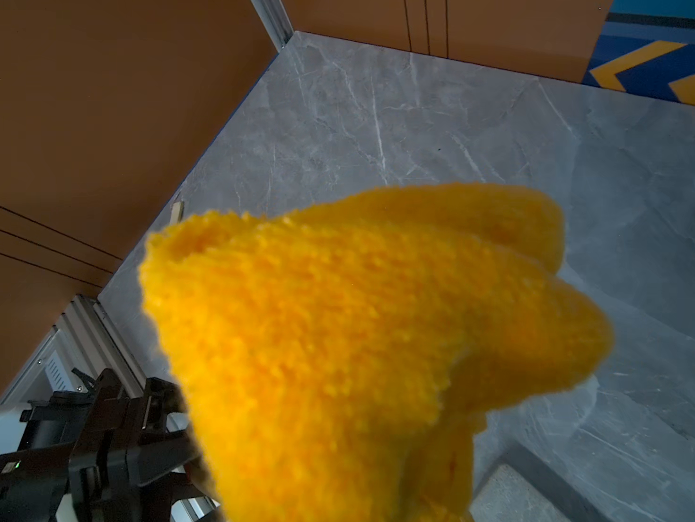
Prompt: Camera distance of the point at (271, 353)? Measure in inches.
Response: about 1.8 inches

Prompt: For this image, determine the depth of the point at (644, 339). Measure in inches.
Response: about 13.7 inches

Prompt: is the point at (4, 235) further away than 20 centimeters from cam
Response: yep

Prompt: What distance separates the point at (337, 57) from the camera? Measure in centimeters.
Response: about 64.1 centimeters

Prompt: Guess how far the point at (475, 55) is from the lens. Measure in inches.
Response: about 21.1 inches

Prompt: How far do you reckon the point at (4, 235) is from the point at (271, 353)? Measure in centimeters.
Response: about 75.7 centimeters

